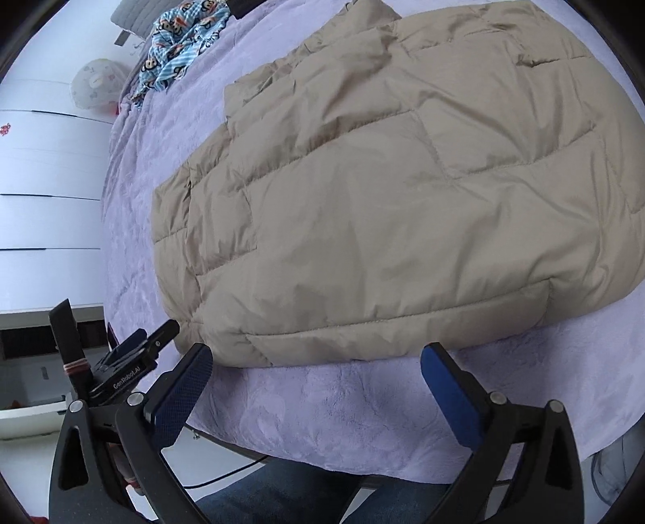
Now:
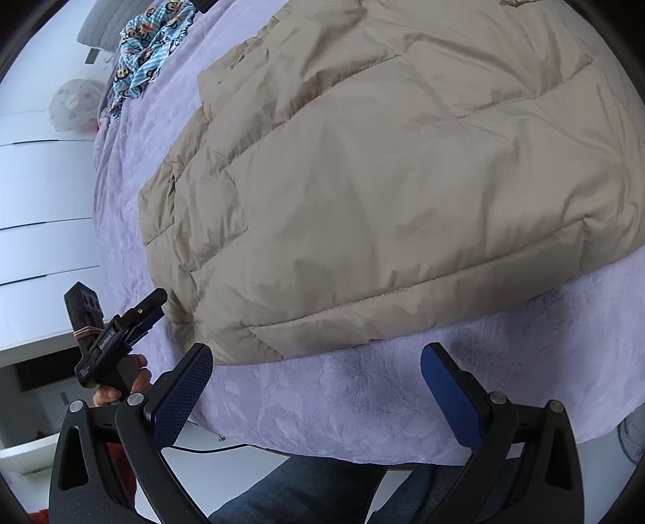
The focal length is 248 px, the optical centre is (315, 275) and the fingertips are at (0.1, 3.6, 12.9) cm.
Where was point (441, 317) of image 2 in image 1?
[413, 348]
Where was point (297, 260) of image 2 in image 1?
[298, 284]
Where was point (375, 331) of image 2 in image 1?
[356, 353]
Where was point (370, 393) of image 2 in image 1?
[346, 405]
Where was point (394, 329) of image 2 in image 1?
[373, 353]
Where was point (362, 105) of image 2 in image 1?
[371, 156]
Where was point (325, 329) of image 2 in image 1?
[314, 345]
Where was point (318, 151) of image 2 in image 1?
[328, 191]
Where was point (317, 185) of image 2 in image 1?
[323, 222]
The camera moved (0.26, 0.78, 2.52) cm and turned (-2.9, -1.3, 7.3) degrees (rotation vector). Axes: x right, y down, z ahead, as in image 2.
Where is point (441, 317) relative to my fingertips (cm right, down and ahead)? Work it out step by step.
Match in image 1: (413, 348)
Lens distortion: too large to triangulate
Depth ≈ 12.1 cm
Right of the camera ≈ 6.8 cm
Down from the camera ≈ 2.3 cm
From the fingertips = (right, down, depth) − fingertips = (6.8, 2.3, 12.1) − (0.1, 3.6, 12.9) = (6.7, -1.3, -0.8) cm
Would the fingertips close on that exact spot? no
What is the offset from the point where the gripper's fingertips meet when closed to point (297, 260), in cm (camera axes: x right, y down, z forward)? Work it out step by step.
Match in image 1: (298, 284)
Lens distortion: small
Corrected for the turn = (298, 284) rotated by (2.9, 1.3, -7.3) degrees = (304, 273)
Shift in y = 273 − 260 = 13 px
Pixels from centre = 273 − 275 = -2 px
Depth = (focal length × move down − pixels from centre × move ahead) / shift = (248 × 0.78 − (-2) × 2.52) / 13 = (193.44 − (-5.04)) / 13 = 198.48 / 13 = 15.3 cm
Right of the camera = (x − centre x) × depth / focal length = (297 − 315) × 15.3 / 248 = -1.1 cm
Down from the camera = (y − centre y) × depth / focal length = (260 − 275) × 15.3 / 248 = -0.9 cm
From the fingertips = (right, down, depth) − fingertips = (-1.1, -0.9, 15.3) − (0.1, 3.6, 12.9) = (-1.2, -4.5, 2.4) cm
Would the fingertips close on that exact spot? no
